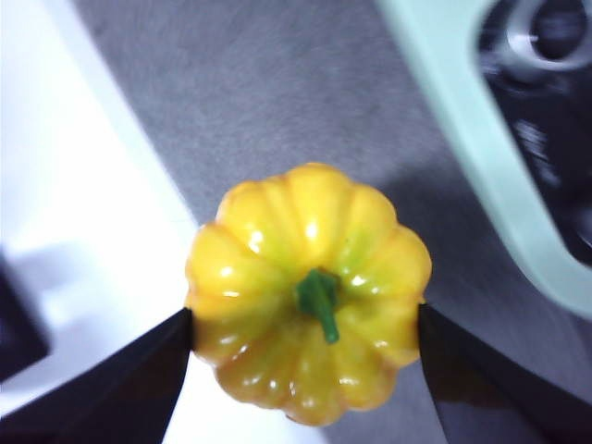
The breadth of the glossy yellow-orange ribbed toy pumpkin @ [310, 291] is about 0.067 meters.
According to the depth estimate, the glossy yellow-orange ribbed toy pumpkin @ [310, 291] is 0.111 meters from the camera.
